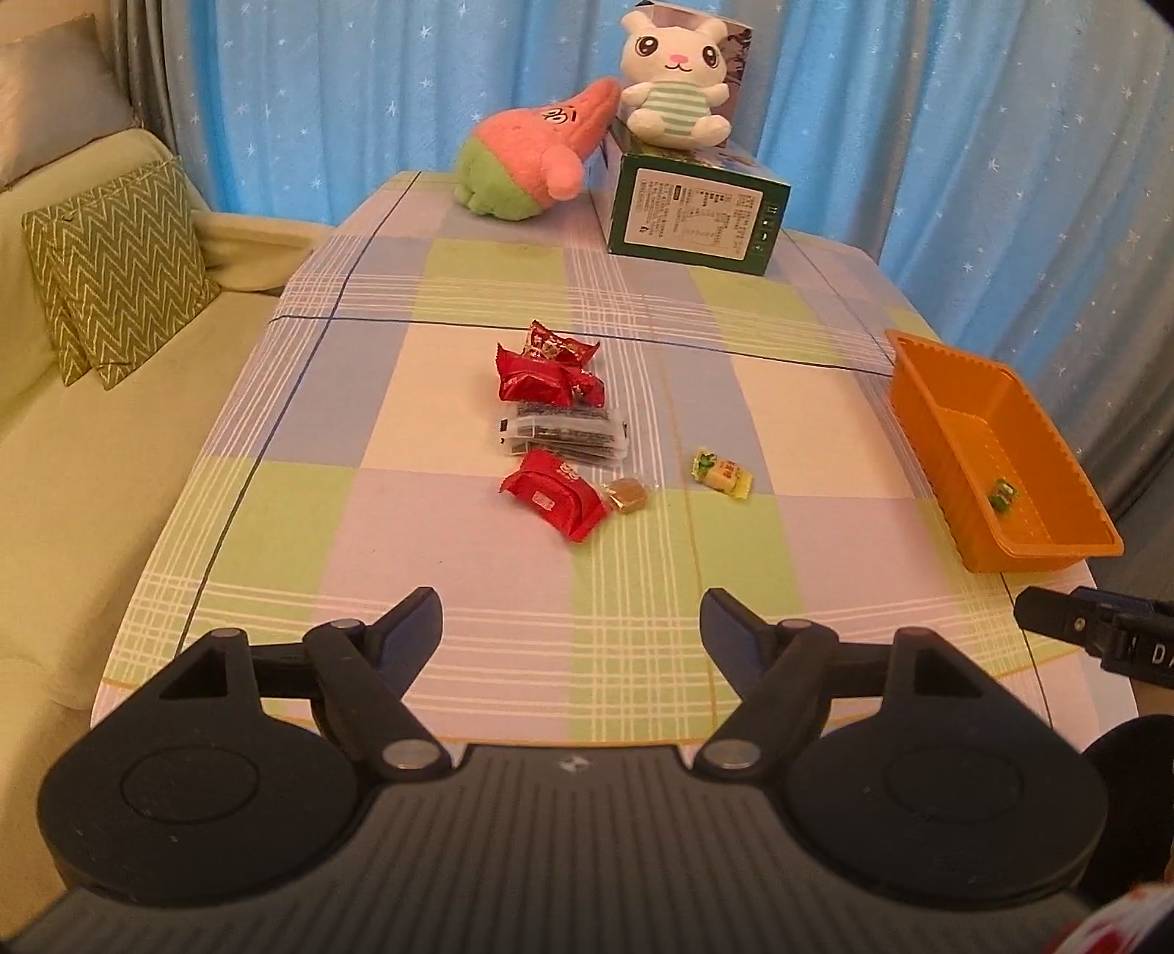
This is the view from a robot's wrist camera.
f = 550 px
Prompt: Which side is the orange tray at (968, 415) on compared to the red packet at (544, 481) in the image, right or left?
Response: Right

Prompt: To put the red packet at the zigzag cushion at (128, 260), which way in the frame must it move? Answer with up or down.
Response: Up

Prompt: Does the zigzag cushion at (128, 260) have to move left or right to be centred horizontally in the picture?
Response: Right

Prompt: From the orange tray at (968, 415), which vertical direction in the image leads to the zigzag cushion at (128, 260)? Say up or down.
Response: Up

Prompt: The orange tray at (968, 415) is fixed in place. Closer to the camera or farther from it: which way does the red packet have to go to reach it?
Response: Farther

Prompt: Which way, closer to the camera or farther from it, must the orange tray at (968, 415) be carried to arrive at the zigzag cushion at (128, 260)?
Response: Farther

Prompt: Does the red packet come in narrower than 7 cm? Yes or no?
Response: Yes

